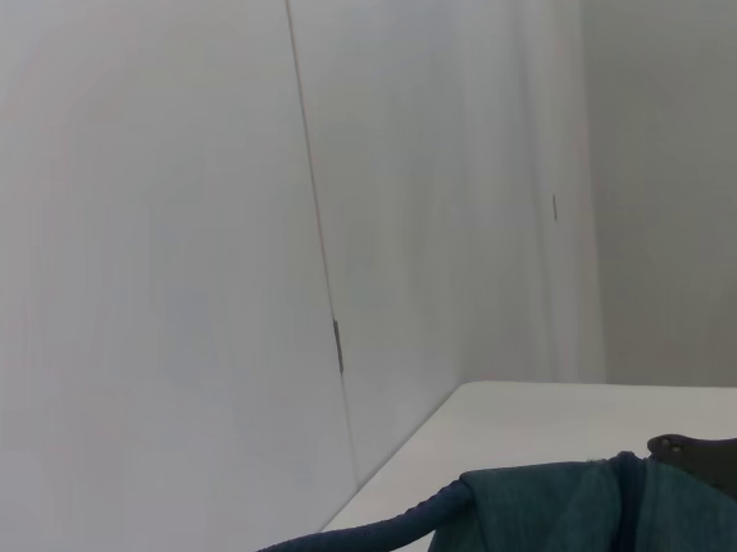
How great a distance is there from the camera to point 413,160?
75.7cm

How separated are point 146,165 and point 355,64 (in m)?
0.277

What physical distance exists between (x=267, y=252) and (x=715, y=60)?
1242 millimetres

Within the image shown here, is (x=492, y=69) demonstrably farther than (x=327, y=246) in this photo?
Yes

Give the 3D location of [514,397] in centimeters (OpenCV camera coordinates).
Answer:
(15.5, 12.9, 83.0)

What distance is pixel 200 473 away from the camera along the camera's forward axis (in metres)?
0.465

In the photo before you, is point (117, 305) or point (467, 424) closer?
point (117, 305)

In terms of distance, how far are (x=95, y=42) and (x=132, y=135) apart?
49 mm

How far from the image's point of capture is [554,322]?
125.6cm

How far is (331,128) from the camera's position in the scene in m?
0.615

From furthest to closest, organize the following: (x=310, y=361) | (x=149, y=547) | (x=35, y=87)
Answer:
(x=310, y=361), (x=149, y=547), (x=35, y=87)

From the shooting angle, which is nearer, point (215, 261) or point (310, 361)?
point (215, 261)

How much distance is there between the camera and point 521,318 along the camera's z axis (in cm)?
108.3

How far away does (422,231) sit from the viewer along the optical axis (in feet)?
2.536

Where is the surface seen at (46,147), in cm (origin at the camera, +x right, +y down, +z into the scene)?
(-15.1, -6.0, 36.9)

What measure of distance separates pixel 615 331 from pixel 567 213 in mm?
420

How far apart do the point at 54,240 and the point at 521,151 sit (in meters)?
0.832

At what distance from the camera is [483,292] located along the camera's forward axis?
94.1 centimetres

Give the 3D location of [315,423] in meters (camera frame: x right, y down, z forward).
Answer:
(-0.039, 0.111, 0.585)

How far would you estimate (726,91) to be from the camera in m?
1.475

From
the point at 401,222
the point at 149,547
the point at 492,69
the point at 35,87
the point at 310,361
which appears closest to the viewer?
the point at 35,87

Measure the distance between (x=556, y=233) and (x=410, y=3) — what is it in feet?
2.043

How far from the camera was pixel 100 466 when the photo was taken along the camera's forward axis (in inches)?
15.56
